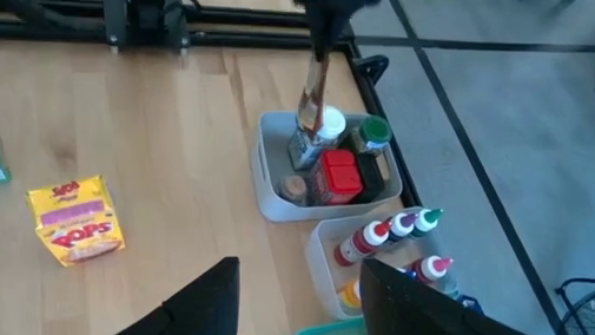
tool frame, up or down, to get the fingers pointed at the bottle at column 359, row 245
down
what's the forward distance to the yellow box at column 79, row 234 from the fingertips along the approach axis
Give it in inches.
10.2
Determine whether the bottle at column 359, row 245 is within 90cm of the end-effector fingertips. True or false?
True
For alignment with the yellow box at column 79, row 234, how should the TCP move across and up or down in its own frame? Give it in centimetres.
left 20.4, down 10.4
